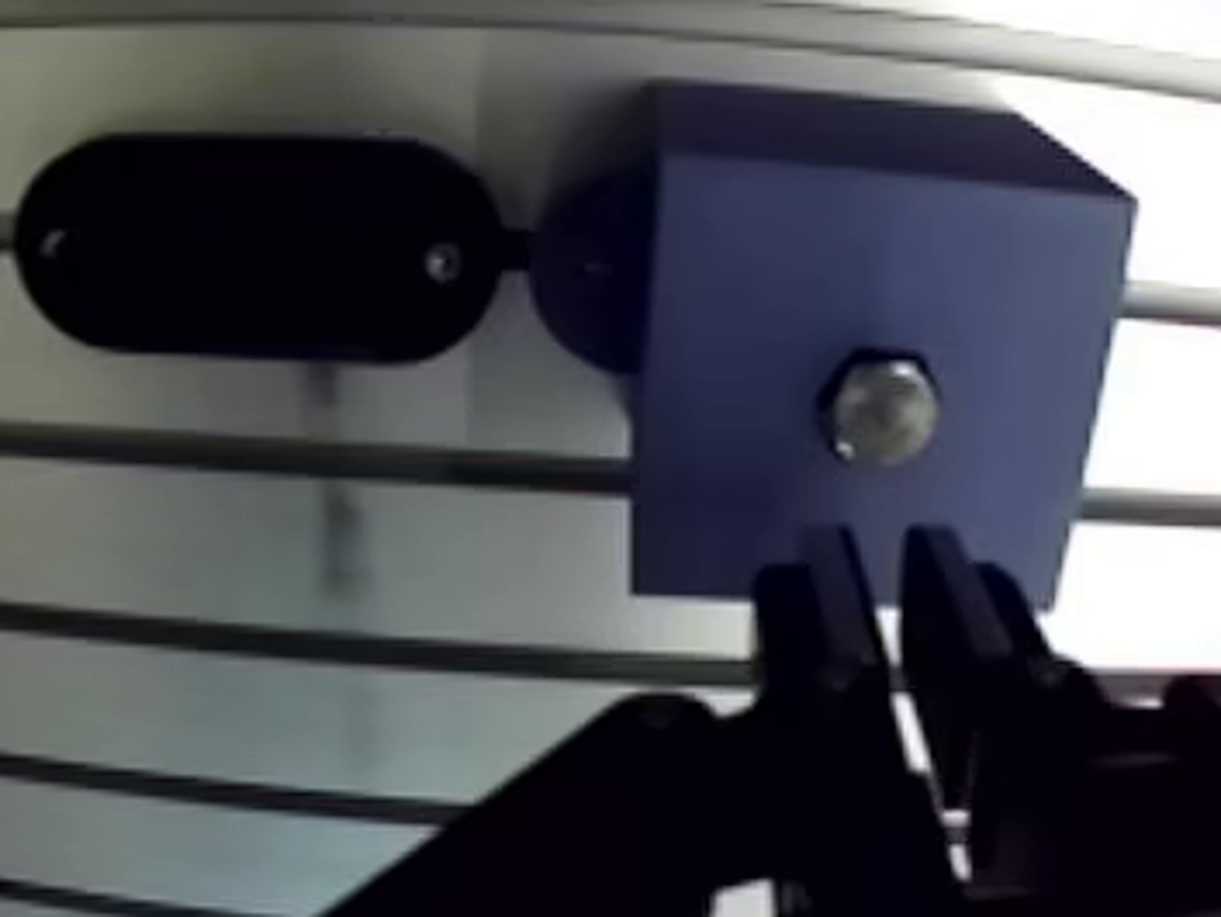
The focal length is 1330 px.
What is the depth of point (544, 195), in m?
0.27
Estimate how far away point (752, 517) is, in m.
0.21
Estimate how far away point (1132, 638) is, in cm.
31.0
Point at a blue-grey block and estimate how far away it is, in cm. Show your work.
Pixel: (876, 230)
Edges: (644, 339), (1104, 360)
Apparent span = sqrt((1104 - 644)^2 + (360 - 339)^2) = 460 px
Real span: about 7.4 cm
Depth = focal length * real span / apparent span = 1330 * 7.4 / 460 = 21.4 cm
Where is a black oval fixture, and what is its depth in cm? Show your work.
Pixel: (254, 247)
Edges: (260, 352), (265, 138)
Apparent span = sqrt((265 - 260)^2 + (352 - 138)^2) = 214 px
Real span: about 4.3 cm
Depth = focal length * real span / apparent span = 1330 * 4.3 / 214 = 26.7 cm
